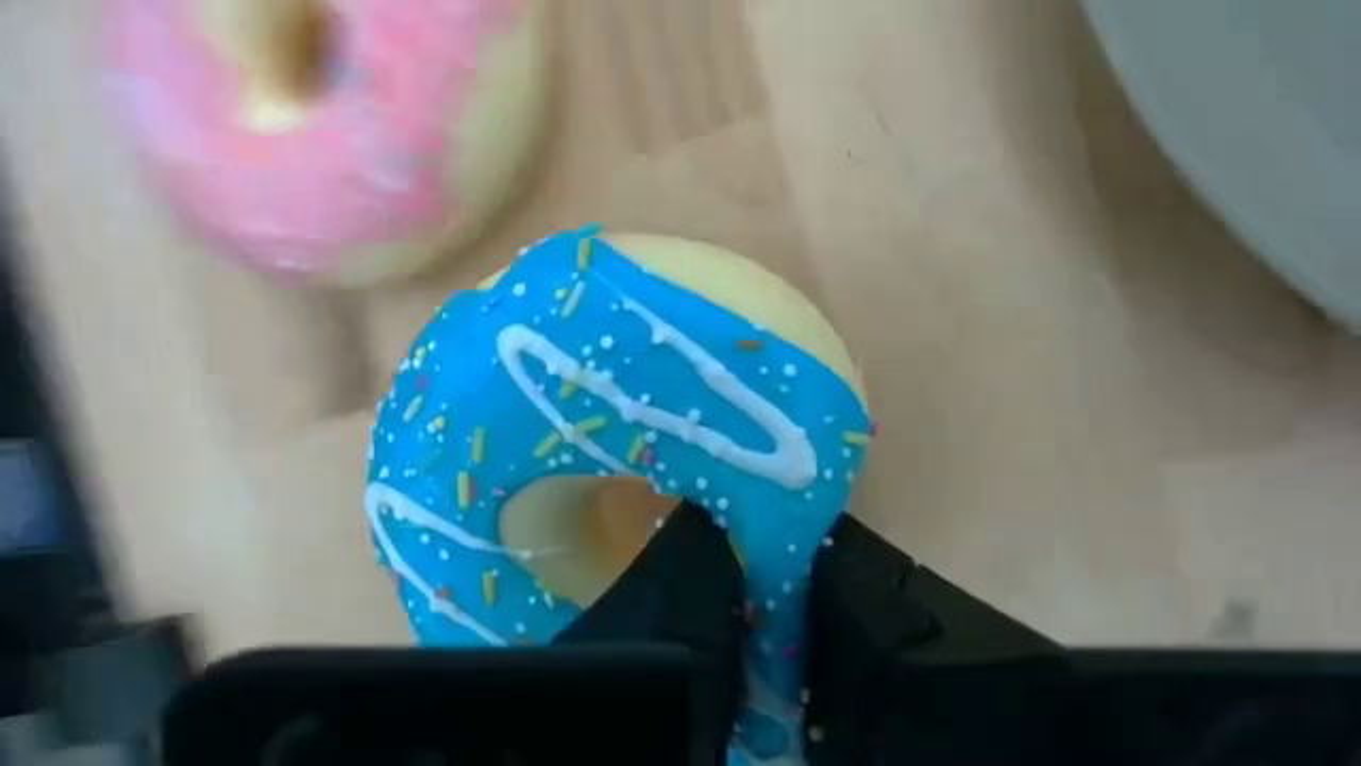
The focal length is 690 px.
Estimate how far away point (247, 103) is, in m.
0.120
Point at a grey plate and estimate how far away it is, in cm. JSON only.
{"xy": [1236, 67], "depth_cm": 9.2}
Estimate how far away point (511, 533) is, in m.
0.098
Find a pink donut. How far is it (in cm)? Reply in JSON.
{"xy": [324, 188], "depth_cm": 11.5}
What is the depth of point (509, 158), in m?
0.120
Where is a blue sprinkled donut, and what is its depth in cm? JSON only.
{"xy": [617, 364], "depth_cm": 8.5}
